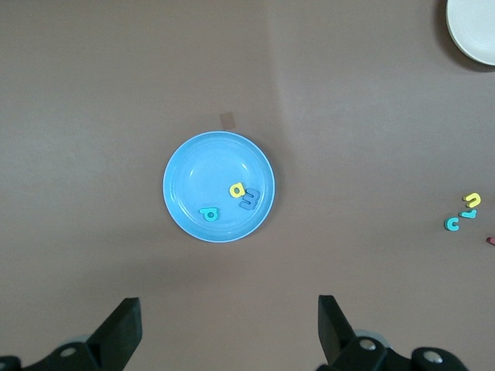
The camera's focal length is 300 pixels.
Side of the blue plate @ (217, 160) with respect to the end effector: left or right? Left.
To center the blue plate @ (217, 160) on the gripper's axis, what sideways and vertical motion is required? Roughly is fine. 0.05 m left, then 0.08 m up.
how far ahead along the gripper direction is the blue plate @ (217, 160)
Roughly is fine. 0.39 m.
